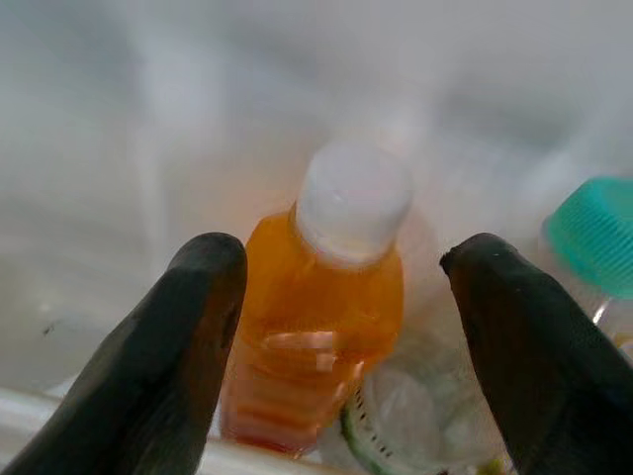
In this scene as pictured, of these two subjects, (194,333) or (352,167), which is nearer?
(194,333)

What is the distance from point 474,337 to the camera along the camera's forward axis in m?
0.088

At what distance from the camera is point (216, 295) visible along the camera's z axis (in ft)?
0.237

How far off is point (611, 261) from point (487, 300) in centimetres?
4.0

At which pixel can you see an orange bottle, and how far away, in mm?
(322, 296), 104 mm

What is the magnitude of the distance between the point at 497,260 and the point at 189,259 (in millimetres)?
64

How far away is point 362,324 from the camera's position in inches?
4.12

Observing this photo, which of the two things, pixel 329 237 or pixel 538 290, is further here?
pixel 329 237

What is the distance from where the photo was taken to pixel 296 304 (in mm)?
105

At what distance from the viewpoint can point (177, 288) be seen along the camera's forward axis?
71 mm

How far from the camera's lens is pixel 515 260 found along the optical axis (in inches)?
3.29

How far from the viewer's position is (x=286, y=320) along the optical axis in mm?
105

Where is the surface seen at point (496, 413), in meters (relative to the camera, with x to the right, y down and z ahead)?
(0.035, 0.035, 0.078)

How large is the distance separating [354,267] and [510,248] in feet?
0.120

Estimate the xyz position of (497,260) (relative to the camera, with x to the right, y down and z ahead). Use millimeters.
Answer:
(38, 6, 85)

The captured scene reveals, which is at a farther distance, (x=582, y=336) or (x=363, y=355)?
(x=363, y=355)

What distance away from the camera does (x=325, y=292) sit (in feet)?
0.342

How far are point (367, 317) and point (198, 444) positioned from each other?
0.166 feet
